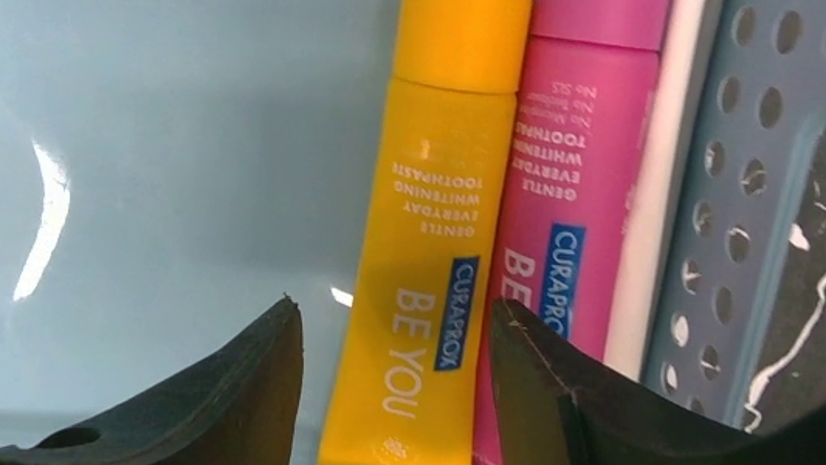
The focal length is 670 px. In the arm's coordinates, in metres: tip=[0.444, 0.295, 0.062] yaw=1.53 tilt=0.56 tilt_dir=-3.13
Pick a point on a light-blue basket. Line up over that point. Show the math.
Light-blue basket: at (58, 76)
Going straight down, the gripper lands at: (398, 289)
Gap right in the image ~ -0.086 m
Gap up in the image ~ 0.048 m
Image right, in the arm's axes = (cos(yaw), sin(yaw)) = (cos(1.53), sin(1.53)) = (0.041, 0.999)
Image up, in the arm's axes = (-sin(yaw), cos(yaw)) = (-0.999, 0.041)
Move = gap right * image right + gap up * image up = -0.086 * (0.041, 0.999) + 0.048 * (-0.999, 0.041) = (-0.051, -0.084) m
New position = tip + move = (0.444, 0.295) + (-0.051, -0.084) = (0.393, 0.211) m
Distance to move = sqrt((-0.051)**2 + (-0.084)**2) = 0.098 m
Lined up already (within 0.02 m)? 0.098 >= 0.02, so no
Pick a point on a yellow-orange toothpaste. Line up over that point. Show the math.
Yellow-orange toothpaste: at (430, 231)
Going straight down, the gripper lands at: (398, 289)
Gap right in the image ~ 0.007 m
Gap up in the image ~ 0.015 m
Image right, in the arm's axes = (cos(yaw), sin(yaw)) = (cos(1.53), sin(1.53)) = (0.041, 0.999)
Image up, in the arm's axes = (-sin(yaw), cos(yaw)) = (-0.999, 0.041)
Move = gap right * image right + gap up * image up = 0.007 * (0.041, 0.999) + 0.015 * (-0.999, 0.041) = (-0.015, 0.008) m
New position = tip + move = (0.444, 0.295) + (-0.015, 0.008) = (0.429, 0.303) m
Distance to move = sqrt((-0.015)**2 + 0.008**2) = 0.017 m
Lined up already (within 0.02 m)? 0.017 < 0.02, so yes
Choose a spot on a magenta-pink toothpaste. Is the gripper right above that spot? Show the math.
Magenta-pink toothpaste: at (577, 154)
Going straight down, the gripper lands at: (398, 289)
Gap right in the image ~ 0.039 m
Gap up in the image ~ 0.034 m
Image right, in the arm's axes = (cos(yaw), sin(yaw)) = (cos(1.53), sin(1.53)) = (0.041, 0.999)
Image up, in the arm's axes = (-sin(yaw), cos(yaw)) = (-0.999, 0.041)
Move = gap right * image right + gap up * image up = 0.039 * (0.041, 0.999) + 0.034 * (-0.999, 0.041) = (-0.032, 0.040) m
New position = tip + move = (0.444, 0.295) + (-0.032, 0.040) = (0.412, 0.335) m
Distance to move = sqrt((-0.032)**2 + 0.040**2) = 0.051 m
Lined up (within 0.02 m)? 0.051 >= 0.02, so no
